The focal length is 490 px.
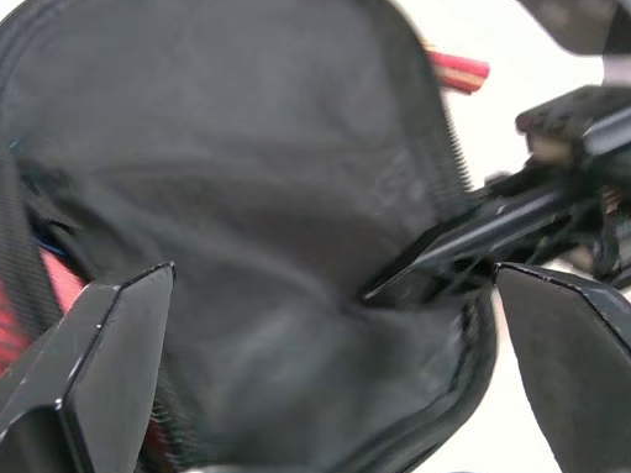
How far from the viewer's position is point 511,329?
0.101 meters

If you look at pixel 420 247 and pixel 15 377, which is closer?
pixel 15 377

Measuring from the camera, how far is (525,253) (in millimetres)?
158

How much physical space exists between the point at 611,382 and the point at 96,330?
0.074 m

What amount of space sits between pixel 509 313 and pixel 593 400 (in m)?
0.029

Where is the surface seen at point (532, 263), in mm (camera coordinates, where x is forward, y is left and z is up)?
(158, -70, -9)

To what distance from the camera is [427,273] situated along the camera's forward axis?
0.530 feet

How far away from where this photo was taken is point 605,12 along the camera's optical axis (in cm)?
12.7

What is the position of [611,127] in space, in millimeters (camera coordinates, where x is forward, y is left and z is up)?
(139, -83, 31)

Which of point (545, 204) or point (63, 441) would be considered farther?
point (545, 204)

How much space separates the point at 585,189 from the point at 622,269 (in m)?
0.025

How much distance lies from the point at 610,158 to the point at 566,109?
0.026 metres

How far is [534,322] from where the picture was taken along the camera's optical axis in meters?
0.092

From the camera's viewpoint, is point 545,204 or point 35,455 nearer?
point 35,455

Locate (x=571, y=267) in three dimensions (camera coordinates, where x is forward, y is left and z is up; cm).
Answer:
(16.0, -8.3, -1.0)

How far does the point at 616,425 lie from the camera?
70 mm

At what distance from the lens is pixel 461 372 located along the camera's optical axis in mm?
183

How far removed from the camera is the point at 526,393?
9.5cm

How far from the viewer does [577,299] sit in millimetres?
79

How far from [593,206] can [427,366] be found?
77 mm

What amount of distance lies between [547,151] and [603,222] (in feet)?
0.090
